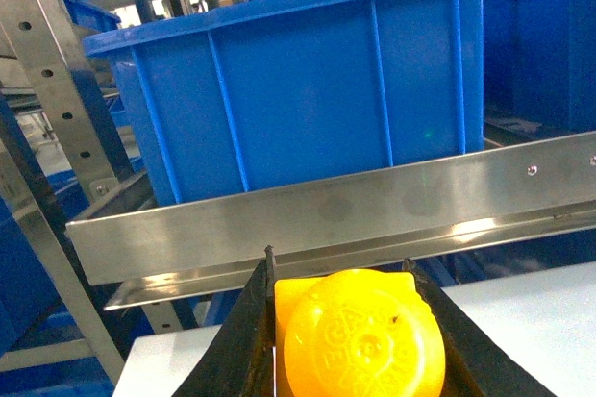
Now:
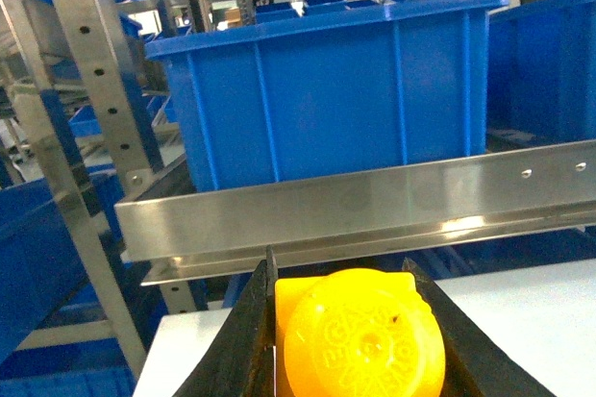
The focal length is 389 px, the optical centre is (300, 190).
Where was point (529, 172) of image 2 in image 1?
[535, 169]
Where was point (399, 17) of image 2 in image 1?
out of view
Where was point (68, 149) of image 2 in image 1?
[22, 161]
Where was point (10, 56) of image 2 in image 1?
out of view
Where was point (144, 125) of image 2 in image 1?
[107, 129]
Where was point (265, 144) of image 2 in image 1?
[230, 149]
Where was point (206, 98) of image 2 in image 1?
[158, 99]
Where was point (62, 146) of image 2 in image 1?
[13, 158]
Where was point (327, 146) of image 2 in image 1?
[301, 148]
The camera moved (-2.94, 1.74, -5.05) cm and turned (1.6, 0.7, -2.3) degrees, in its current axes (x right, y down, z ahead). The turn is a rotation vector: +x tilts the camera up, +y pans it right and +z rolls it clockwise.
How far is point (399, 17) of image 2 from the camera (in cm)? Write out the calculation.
Same point in image 1: out of view, so can't triangulate
Depth by eye: about 35.2 cm
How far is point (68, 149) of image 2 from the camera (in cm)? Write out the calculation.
Same point in image 1: (22, 161)
Lens distortion: small
Without the rotation = (22, 161) rotated by (-1.6, -0.7, 2.3) degrees = (17, 160)
Parallax in x = 17 - 68 = -51 px
Pixels from centre = 17 - 300 = -283 px
Depth = (focal length * move right - pixels from centre * move ahead) / parallax = (389 * (-2.94) - (-283) * (-5.05)) / (-51) = (-1143.66 - 1429.15) / (-51) = -2572.81 / (-51) = 50.4 cm
